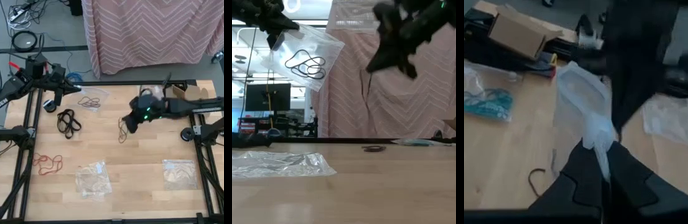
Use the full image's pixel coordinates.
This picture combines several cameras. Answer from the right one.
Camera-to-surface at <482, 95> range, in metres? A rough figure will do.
0.54 metres
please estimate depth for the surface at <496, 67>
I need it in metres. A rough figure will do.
0.62 metres
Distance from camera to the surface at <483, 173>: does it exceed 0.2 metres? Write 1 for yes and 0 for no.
1
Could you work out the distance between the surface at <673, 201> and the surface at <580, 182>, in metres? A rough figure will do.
0.02 metres
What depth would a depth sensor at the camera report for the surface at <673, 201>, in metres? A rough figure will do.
0.06 metres
